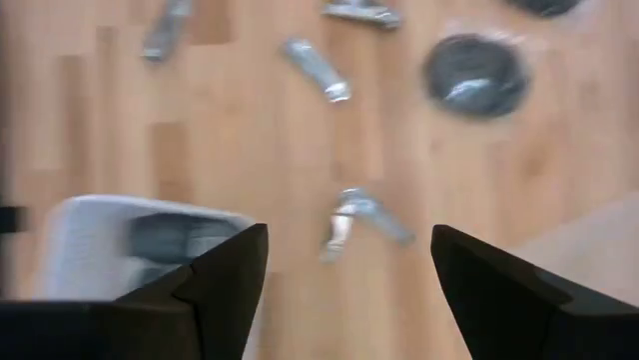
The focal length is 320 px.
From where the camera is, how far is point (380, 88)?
1.049 feet

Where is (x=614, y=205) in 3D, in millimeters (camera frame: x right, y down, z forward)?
(288, 24, 313)

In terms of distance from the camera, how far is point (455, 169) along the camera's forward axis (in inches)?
12.41

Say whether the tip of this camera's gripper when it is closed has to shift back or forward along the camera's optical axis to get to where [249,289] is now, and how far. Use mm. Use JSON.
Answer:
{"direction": "back", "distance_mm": 22}

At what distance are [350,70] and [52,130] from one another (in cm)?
30.1

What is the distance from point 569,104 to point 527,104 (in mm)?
42

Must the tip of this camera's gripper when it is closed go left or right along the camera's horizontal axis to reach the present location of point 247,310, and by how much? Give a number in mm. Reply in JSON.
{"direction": "left", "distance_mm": 30}

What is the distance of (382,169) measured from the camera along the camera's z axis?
0.315 m

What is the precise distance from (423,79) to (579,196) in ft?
0.625

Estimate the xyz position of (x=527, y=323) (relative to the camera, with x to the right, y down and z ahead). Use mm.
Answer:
(41, 28, 64)

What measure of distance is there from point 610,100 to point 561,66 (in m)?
0.059

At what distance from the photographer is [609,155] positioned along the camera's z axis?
1.037 feet

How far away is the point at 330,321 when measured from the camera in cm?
30.6

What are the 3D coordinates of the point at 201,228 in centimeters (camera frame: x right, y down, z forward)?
(-11.1, 4.4, 30.1)

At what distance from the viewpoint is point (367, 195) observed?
0.313 metres

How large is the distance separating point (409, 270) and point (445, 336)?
0.232ft

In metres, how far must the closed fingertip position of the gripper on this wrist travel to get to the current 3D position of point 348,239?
0.206

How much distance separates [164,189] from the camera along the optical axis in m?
0.313

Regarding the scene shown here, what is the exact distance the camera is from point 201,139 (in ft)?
1.038

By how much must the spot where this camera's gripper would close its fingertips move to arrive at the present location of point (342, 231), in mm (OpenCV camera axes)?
(12, 29, 202)

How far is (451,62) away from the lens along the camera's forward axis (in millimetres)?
316

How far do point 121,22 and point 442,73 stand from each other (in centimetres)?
32.6
